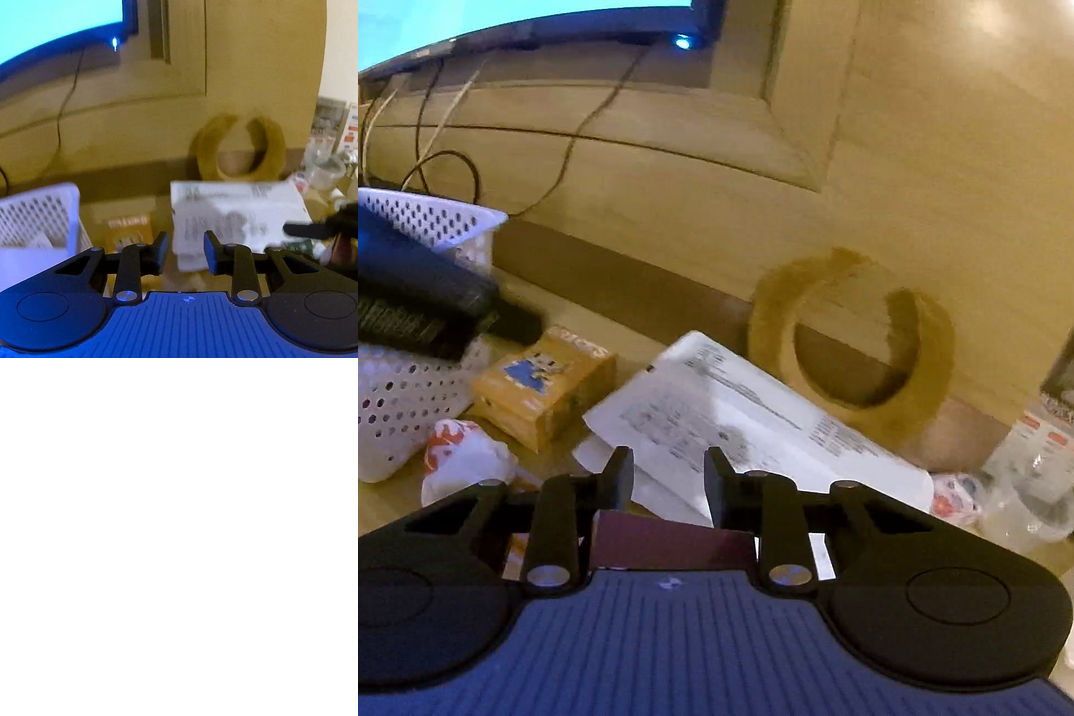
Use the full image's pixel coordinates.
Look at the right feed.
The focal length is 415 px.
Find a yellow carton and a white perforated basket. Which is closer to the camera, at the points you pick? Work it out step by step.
Yellow carton: pixel (549, 386), depth ≈ 32.7 cm
White perforated basket: pixel (383, 406), depth ≈ 24.4 cm
Compare the depths: 24.4 < 32.7
Closer to the camera: white perforated basket
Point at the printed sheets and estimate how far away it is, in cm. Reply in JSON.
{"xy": [746, 424], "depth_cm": 30.3}
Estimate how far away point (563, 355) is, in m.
0.361
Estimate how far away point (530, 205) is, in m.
0.477
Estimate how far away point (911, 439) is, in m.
0.306
